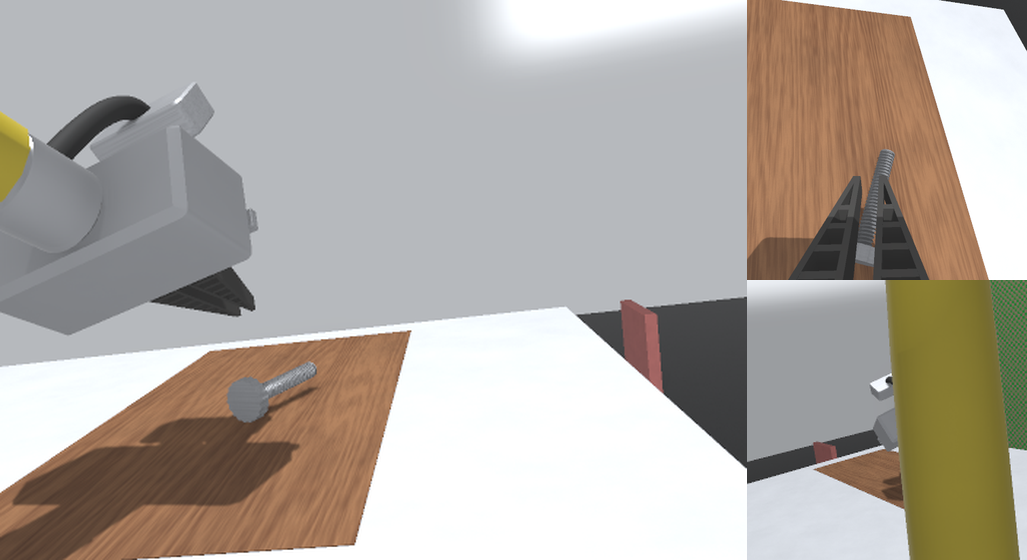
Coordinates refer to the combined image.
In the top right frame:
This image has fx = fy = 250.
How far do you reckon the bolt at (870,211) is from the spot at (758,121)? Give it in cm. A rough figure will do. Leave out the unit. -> 11
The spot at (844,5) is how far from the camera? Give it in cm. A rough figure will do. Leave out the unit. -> 28
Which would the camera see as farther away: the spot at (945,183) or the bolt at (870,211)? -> spot at (945,183)
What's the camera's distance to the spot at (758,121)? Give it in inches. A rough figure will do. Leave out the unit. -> 8
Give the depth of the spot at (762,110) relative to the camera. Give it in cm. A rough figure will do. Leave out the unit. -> 20
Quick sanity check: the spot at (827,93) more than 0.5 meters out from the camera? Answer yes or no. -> no
